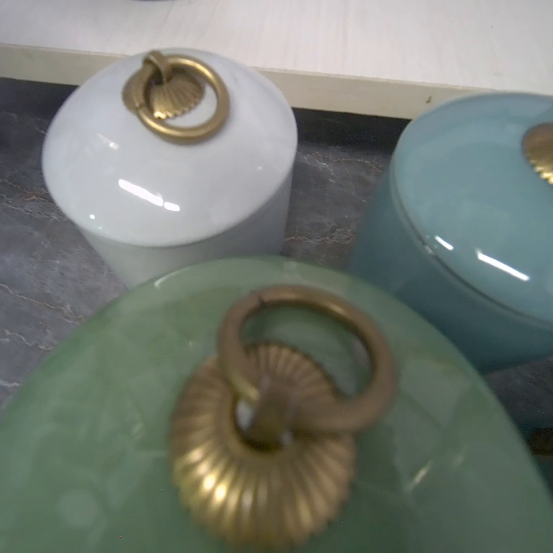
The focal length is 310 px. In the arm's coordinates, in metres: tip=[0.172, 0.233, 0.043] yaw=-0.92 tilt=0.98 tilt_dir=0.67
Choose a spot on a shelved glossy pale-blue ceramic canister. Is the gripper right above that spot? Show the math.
Shelved glossy pale-blue ceramic canister: pixel (525, 231)
Going straight down, the gripper lands at: (256, 449)
Error right in the image ≈ 0.064 m
Error up in the image ≈ 0.039 m
Image right, in the arm's axes = (cos(yaw), sin(yaw)) = (cos(-0.92), sin(-0.92)) = (0.606, -0.796)
Image up, in the arm's axes = (-sin(yaw), cos(yaw)) = (0.796, 0.606)
Move = error right × image right + error up × image up = 0.064 × (0.606, -0.796) + 0.039 × (0.796, 0.606) = (0.070, -0.027) m
New position = tip + move = (0.172, 0.233) + (0.070, -0.027) = (0.242, 0.206) m
Length of the move = √(0.070² + (-0.027)²) = 0.075 m
Lined up (within 0.02 m)? 0.075 ≥ 0.02, so no
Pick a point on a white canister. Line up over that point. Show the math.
White canister: pixel (169, 152)
Going straight down, the gripper lands at: (256, 449)
Error right in the image ≈ -0.020 m
Error up in the image ≈ 0.057 m
Image right, in the arm's axes = (cos(yaw), sin(yaw)) = (cos(-0.92), sin(-0.92)) = (0.606, -0.796)
Image up, in the arm's axes = (-sin(yaw), cos(yaw)) = (0.796, 0.606)
Move = error right × image right + error up × image up = -0.020 × (0.606, -0.796) + 0.057 × (0.796, 0.606) = (0.033, 0.050) m
New position = tip + move = (0.172, 0.233) + (0.033, 0.050) = (0.205, 0.283) m
Length of the move = √(0.033² + 0.050²) = 0.060 m
Lined up to begin with (within 0.02 m)? 0.060 ≥ 0.02, so no
